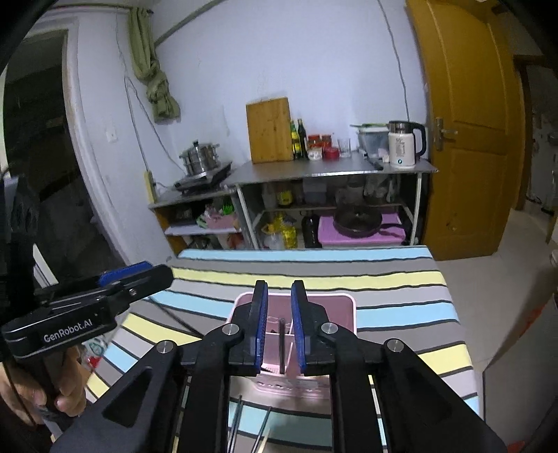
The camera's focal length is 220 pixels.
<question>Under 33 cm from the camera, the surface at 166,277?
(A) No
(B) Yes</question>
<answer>(B)</answer>
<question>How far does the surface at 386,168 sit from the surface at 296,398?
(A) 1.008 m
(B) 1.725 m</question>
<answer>(A)</answer>
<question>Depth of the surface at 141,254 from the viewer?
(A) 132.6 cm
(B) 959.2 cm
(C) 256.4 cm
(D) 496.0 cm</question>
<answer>(A)</answer>
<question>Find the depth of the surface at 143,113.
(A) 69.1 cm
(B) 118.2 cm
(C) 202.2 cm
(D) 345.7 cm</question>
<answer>(B)</answer>
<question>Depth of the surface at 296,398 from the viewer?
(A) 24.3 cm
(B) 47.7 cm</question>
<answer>(A)</answer>
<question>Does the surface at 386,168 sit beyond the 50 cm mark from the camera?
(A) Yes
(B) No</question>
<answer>(A)</answer>
